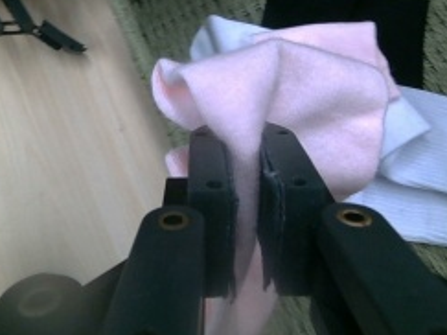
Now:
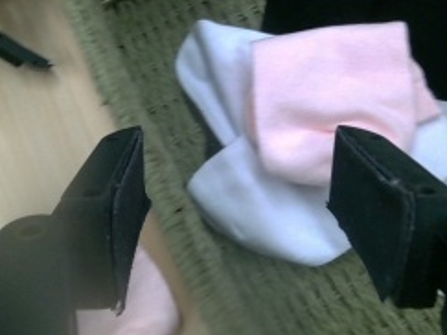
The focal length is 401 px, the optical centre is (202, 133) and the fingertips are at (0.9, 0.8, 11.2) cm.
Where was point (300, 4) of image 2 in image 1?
[294, 3]
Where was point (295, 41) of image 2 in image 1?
[286, 35]
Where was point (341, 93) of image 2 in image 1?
[321, 79]
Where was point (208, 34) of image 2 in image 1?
[217, 27]
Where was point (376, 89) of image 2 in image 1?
[349, 76]
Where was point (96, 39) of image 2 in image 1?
[134, 30]
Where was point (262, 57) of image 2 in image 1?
[260, 48]
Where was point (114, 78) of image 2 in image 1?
[147, 61]
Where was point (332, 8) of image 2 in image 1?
[319, 7]
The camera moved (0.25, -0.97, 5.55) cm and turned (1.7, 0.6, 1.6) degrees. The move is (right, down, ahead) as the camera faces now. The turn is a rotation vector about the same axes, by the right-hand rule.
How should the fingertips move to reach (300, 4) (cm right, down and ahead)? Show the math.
Match in image 1: (294, 3)
Lens distortion: small
With the camera's turn undone = (294, 3) rotated by (-1.7, -0.6, -1.6) degrees = (285, 14)
Parallax in x = 285 − 300 = -15 px
Pixels from centre = 285 − 202 = 83 px
Depth = (focal length × move right − pixels from centre × move ahead) / parallax = (401 × 0.25 − 83 × 5.55) / (-15) = (100.25 − 460.65) / (-15) = -360.4 / (-15) = 24.0 cm
Right of the camera = (x − centre x) × depth / focal length = (300 − 202) × 24.0 / 401 = 5.9 cm
Down from the camera = (y − centre y) × depth / focal length = (4 − 133) × 24.0 / 401 = -7.7 cm
Offset = (right, down, depth) − fingertips = (5.9, -7.7, 24.0) − (0.9, 0.8, 11.2) = (5.0, -8.5, 12.8) cm
Between the fingers? no
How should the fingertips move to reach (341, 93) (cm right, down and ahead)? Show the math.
Match in image 1: (321, 79)
Lens distortion: small
With the camera's turn undone = (321, 79) rotated by (-1.7, -0.6, -1.6) degrees = (315, 88)
Parallax in x = 315 − 341 = -26 px
Pixels from centre = 315 − 202 = 113 px
Depth = (focal length × move right − pixels from centre × move ahead) / parallax = (401 × 0.25 − 113 × 5.55) / (-26) = (100.25 − 627.15) / (-26) = -526.9 / (-26) = 20.3 cm
Right of the camera = (x − centre x) × depth / focal length = (341 − 202) × 20.3 / 401 = 7.0 cm
Down from the camera = (y − centre y) × depth / focal length = (93 − 133) × 20.3 / 401 = -2.0 cm
Offset = (right, down, depth) − fingertips = (7.0, -2.0, 20.3) − (0.9, 0.8, 11.2) = (6.1, -2.8, 9.1) cm
Between the fingers? no
